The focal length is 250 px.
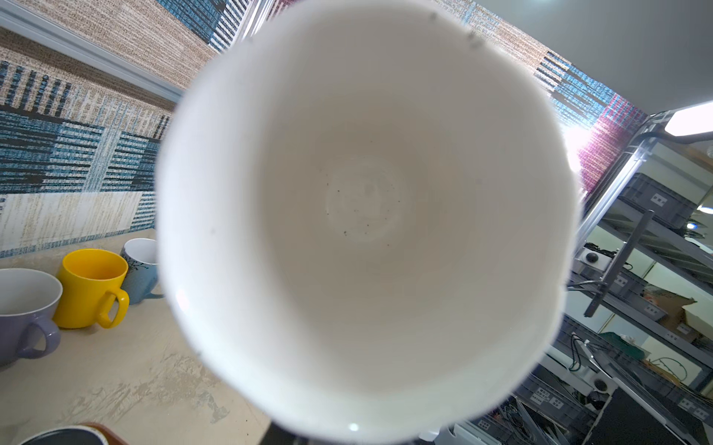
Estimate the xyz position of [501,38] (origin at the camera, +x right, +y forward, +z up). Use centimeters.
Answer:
(39.6, 61.7, 40.9)

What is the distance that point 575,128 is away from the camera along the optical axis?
633 millimetres

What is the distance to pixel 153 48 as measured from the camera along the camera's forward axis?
51.2 centimetres

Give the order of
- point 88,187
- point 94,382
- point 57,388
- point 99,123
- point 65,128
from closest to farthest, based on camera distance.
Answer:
point 57,388 → point 94,382 → point 65,128 → point 99,123 → point 88,187

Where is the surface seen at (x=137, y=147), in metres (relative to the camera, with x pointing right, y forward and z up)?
(-0.492, 0.603, 0.152)

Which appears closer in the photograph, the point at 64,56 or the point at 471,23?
the point at 64,56

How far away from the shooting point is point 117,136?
54.5cm

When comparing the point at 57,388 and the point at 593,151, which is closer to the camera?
the point at 57,388

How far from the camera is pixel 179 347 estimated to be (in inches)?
18.82

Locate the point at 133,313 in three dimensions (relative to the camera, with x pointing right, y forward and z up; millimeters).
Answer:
(-405, 487, -181)

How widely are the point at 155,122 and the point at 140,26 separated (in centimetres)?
20.0

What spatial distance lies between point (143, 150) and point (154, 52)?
0.726 ft

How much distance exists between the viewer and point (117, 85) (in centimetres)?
49.4

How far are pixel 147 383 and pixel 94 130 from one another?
463 millimetres

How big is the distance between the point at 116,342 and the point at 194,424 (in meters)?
0.19

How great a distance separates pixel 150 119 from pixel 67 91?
169 mm

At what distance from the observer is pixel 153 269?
477 mm

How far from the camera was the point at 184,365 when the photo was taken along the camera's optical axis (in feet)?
1.49

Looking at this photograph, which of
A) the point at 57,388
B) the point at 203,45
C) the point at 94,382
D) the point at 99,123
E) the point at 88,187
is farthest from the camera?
the point at 203,45

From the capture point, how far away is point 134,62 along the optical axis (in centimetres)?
49.4

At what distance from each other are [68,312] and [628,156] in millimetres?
1193

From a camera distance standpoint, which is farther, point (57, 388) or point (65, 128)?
point (65, 128)

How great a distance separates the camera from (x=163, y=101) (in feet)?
1.97
